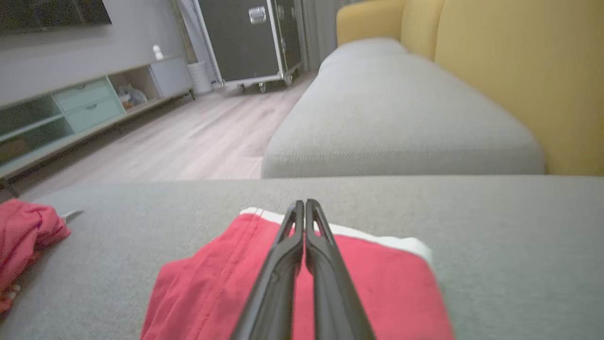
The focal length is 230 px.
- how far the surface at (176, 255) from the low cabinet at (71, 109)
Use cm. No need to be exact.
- The segment joining the surface at (176, 255) and the low cabinet at (71, 109) has a length of 212 cm.
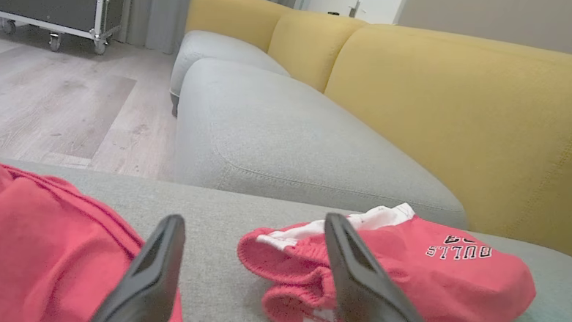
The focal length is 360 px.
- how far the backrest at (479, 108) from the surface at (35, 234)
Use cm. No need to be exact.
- The segment joining the backrest at (479, 108) and the surface at (35, 234) has a length of 93 cm.
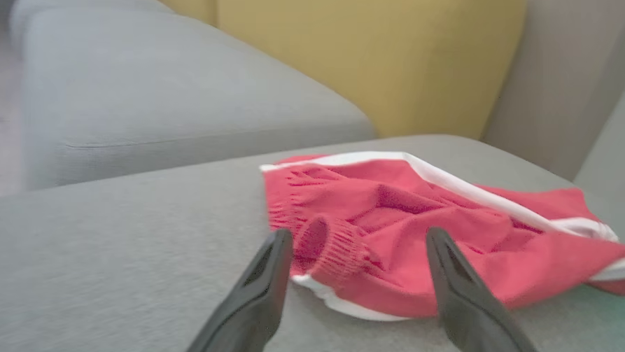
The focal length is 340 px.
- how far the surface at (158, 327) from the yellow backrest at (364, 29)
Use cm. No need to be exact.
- The segment joining the surface at (158, 327) and the yellow backrest at (364, 29) has a length of 74 cm.
